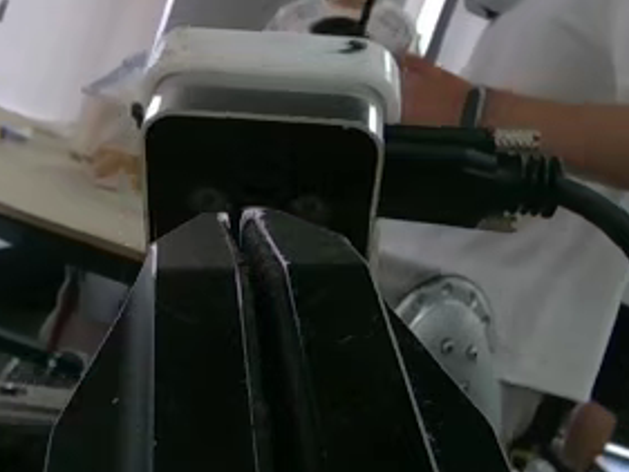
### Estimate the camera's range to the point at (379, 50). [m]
about 0.158 m

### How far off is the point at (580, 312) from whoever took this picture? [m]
about 1.024 m

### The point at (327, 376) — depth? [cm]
about 6.6 cm

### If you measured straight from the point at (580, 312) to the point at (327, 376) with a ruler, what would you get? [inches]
about 39.4 in

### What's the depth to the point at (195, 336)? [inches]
about 2.7 in

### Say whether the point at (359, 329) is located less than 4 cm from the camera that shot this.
no

